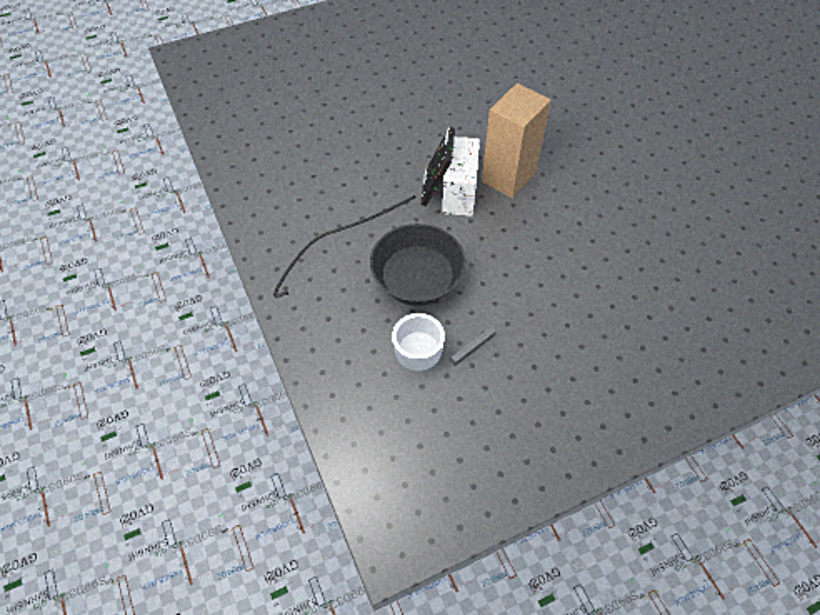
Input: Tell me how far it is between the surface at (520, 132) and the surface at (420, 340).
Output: 0.306 m.
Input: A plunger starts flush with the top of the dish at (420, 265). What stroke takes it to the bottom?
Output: 0.029 m.
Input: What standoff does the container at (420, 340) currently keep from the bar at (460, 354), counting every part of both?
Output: 0.013 m.
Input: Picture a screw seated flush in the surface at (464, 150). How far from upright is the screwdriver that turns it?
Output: 0°.
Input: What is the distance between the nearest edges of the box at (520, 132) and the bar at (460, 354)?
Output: 0.232 m.
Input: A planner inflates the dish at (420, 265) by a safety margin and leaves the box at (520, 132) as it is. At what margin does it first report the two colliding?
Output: 0.133 m.
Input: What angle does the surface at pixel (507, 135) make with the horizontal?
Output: 90°.
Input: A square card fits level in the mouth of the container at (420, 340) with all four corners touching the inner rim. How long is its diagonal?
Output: 0.055 m.
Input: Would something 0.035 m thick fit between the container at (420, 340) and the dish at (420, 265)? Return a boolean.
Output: False
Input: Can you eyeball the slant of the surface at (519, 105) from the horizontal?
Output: 0°.
